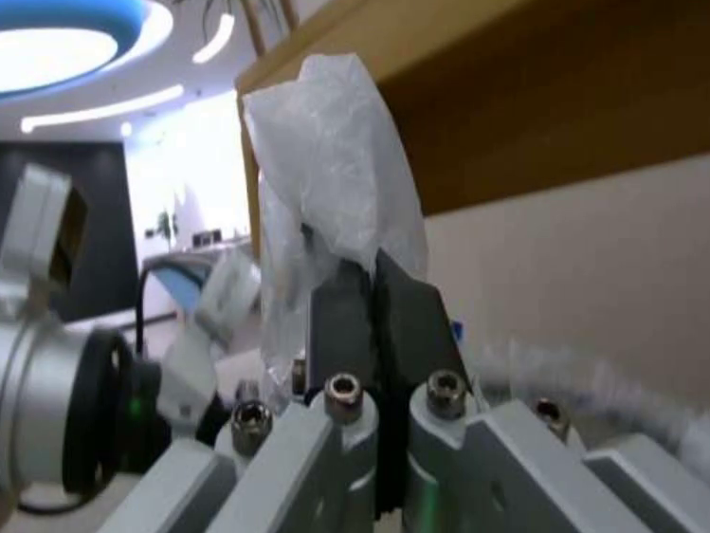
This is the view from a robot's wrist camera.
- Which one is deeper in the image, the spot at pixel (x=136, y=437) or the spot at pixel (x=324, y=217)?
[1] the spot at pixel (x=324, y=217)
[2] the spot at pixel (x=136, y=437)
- [2]
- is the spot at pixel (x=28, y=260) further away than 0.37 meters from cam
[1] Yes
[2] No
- [2]
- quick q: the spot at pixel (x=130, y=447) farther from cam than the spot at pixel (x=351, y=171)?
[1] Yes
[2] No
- [1]
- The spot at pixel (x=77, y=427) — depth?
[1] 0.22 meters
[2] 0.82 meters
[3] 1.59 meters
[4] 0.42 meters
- [1]
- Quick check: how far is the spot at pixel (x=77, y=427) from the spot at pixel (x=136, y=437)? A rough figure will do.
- 0.03 meters
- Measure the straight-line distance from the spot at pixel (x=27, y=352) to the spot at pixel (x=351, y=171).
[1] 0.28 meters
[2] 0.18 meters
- [2]
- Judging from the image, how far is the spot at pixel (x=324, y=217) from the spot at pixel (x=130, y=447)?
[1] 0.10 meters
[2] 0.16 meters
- [2]
